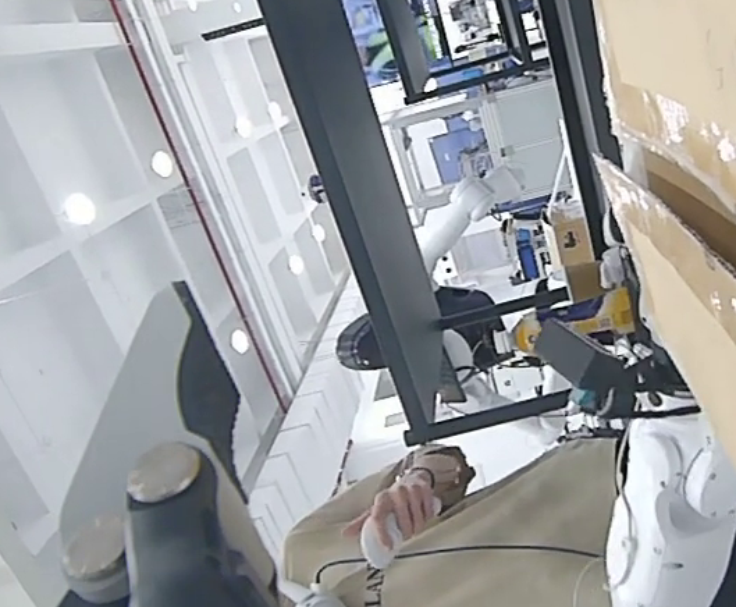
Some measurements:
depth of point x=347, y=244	33 inches.
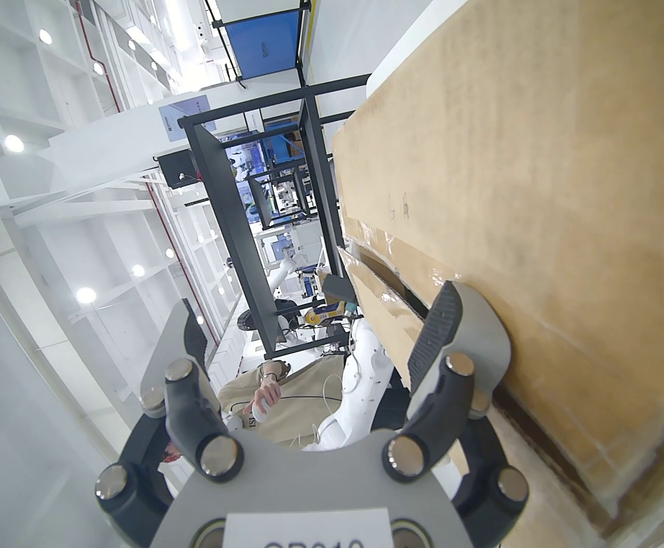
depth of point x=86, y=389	126 inches.
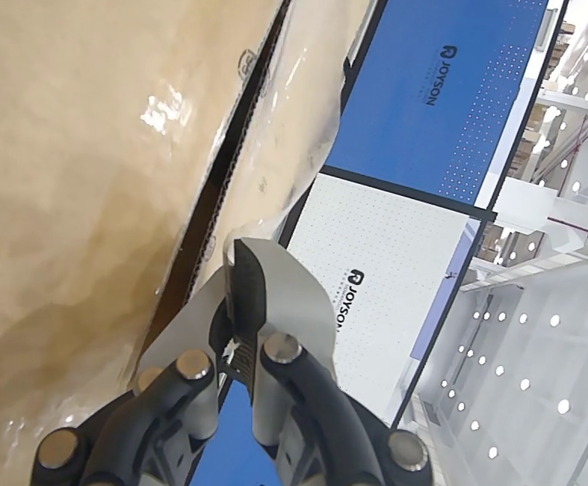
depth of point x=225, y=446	94 inches.
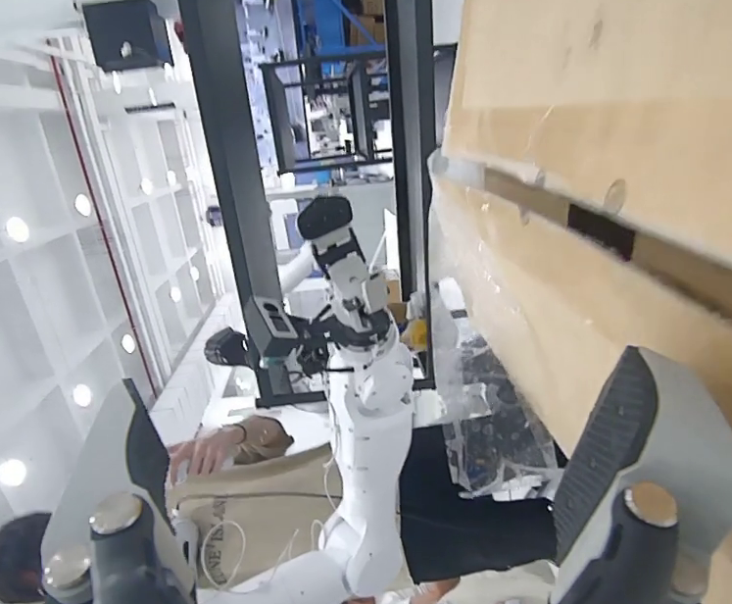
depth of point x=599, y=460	3 inches.
